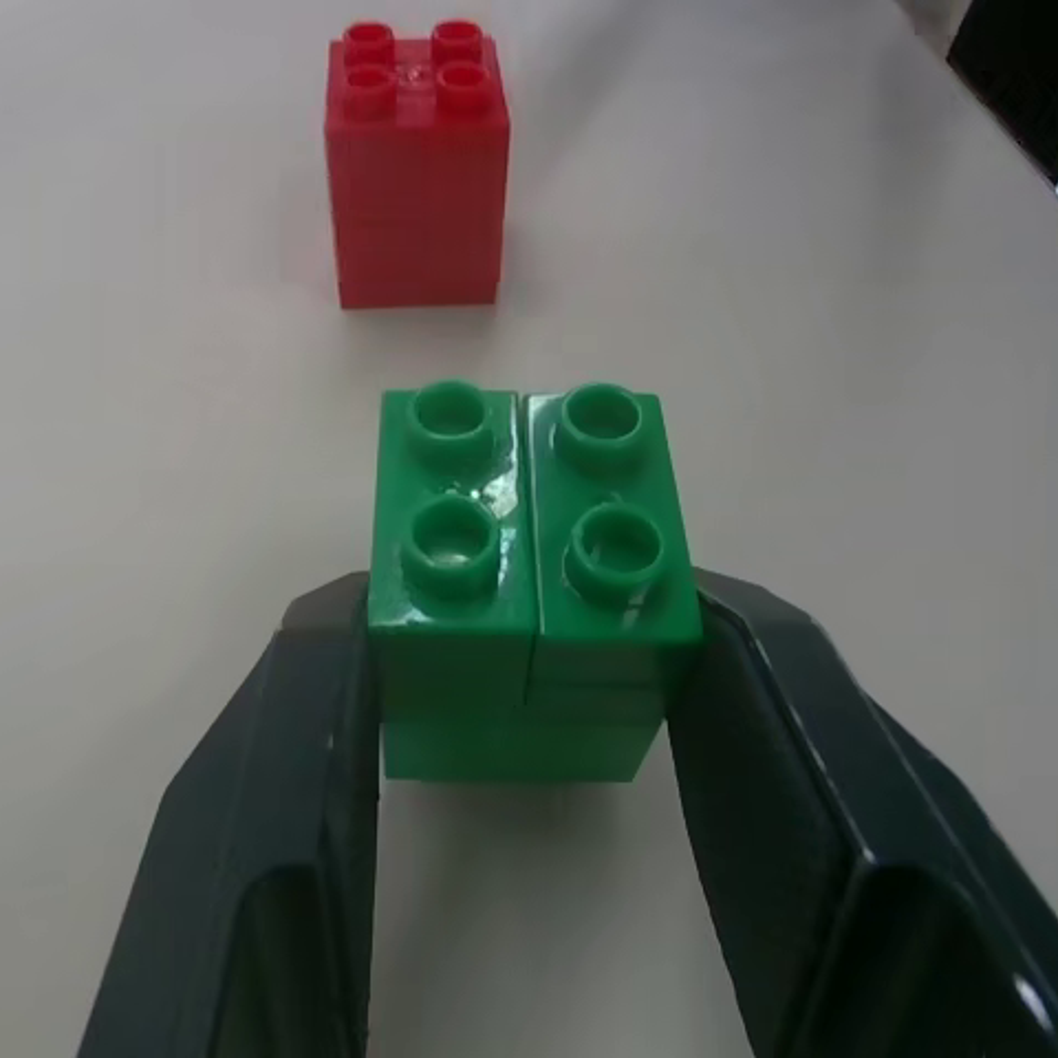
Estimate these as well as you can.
What depth does the camera see the red cube at?
(1) 0.108 m (2) 0.077 m (3) 0.152 m (4) 0.055 m
3
Width across the red cube, please.
(1) 0.018 m (2) 0.031 m
2
What's the physical length of the red cube?
(1) 0.049 m (2) 0.027 m
1
